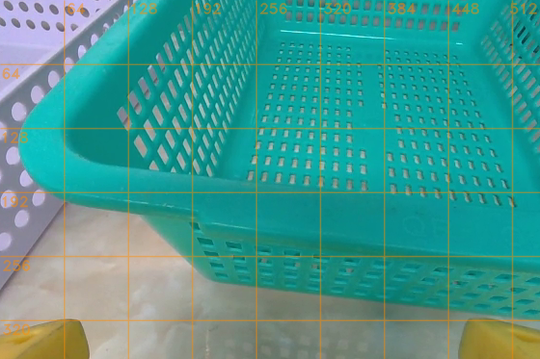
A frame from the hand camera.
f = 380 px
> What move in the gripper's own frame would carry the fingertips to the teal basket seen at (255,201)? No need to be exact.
It needs 0 centimetres to the left, 3 centimetres up and 1 centimetre forward.
